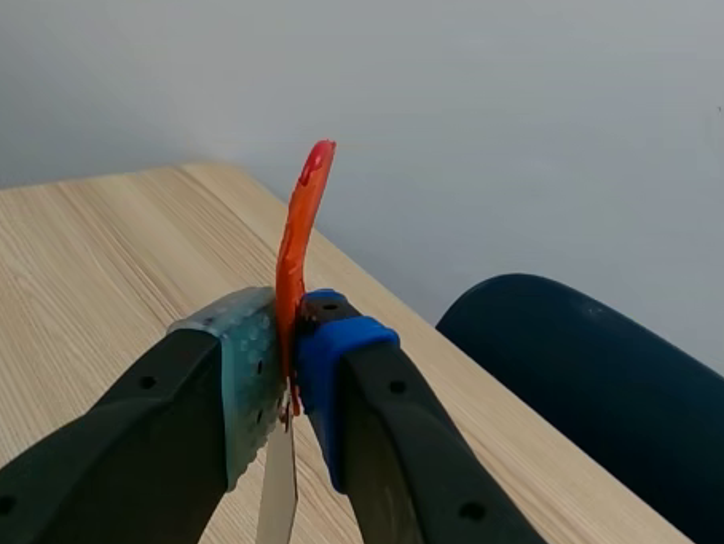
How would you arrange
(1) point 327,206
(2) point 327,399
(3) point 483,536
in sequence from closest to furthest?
(3) point 483,536 → (2) point 327,399 → (1) point 327,206

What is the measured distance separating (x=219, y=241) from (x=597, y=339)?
385mm

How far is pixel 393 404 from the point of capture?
0.083m

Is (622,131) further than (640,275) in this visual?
No

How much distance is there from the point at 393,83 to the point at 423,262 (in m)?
0.269

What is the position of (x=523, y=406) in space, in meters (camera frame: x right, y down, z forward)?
(0.145, 0.120, 0.558)

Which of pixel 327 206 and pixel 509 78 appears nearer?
pixel 509 78

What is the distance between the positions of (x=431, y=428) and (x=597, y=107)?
811 millimetres

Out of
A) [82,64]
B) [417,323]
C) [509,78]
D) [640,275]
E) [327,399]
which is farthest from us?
[640,275]

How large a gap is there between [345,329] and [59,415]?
1.306 ft

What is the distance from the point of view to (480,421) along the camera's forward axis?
0.528 metres

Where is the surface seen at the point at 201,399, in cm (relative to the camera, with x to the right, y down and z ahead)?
(-2.4, 1.9, 9.1)

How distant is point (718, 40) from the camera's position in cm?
75.7

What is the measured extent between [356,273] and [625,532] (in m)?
0.350

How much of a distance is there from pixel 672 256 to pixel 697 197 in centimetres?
10.3

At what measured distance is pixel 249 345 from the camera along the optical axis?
0.355 feet

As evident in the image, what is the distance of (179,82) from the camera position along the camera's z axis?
737 mm

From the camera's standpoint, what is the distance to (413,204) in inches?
33.84

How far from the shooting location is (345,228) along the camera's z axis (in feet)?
2.853

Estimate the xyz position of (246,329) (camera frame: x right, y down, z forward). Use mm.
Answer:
(-20, 10, 107)

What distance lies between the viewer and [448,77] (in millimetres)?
764

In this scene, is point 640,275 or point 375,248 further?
point 640,275

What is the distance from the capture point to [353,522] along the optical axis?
16.48 inches
